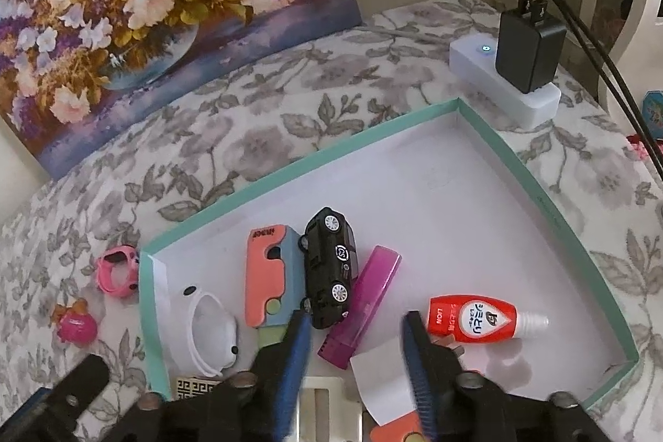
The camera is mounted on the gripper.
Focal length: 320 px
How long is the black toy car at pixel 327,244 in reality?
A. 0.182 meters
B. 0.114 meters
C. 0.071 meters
C. 0.071 meters
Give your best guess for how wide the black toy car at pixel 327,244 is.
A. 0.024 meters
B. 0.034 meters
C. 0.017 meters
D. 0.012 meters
B. 0.034 meters
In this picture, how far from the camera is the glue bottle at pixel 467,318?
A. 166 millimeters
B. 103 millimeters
A. 166 millimeters
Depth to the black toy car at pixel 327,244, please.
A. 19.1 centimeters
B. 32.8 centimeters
A. 19.1 centimeters
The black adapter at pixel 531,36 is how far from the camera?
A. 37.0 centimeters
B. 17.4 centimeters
B. 17.4 centimeters
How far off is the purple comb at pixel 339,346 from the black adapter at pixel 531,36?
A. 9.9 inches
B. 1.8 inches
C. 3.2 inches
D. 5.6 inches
A. 9.9 inches
